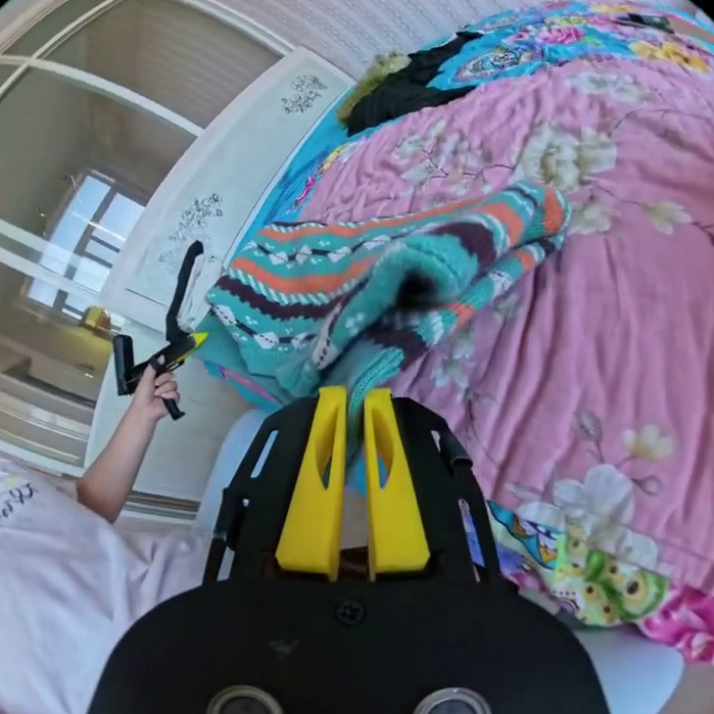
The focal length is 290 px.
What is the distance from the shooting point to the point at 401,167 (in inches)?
20.66

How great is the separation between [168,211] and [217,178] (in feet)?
0.899

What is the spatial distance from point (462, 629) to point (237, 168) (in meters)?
1.574

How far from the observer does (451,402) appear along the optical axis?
10.50 inches

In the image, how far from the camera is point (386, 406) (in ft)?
0.340

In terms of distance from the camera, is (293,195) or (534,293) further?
(293,195)

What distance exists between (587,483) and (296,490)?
22.2 cm

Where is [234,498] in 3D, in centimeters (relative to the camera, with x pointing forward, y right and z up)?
(6.8, -3.4, -3.8)

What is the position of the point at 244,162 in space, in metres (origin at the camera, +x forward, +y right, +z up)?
(1.157, -0.525, 0.946)

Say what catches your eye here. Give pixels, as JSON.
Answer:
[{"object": "sweater", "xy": [340, 270]}]

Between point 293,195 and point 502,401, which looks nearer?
point 502,401

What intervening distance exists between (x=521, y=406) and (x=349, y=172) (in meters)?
0.727

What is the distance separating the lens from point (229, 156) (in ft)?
3.649

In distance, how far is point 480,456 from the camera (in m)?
0.231

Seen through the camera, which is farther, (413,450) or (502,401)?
(502,401)

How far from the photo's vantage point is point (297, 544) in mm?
58

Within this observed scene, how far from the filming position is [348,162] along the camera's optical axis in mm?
728

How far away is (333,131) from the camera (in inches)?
43.84
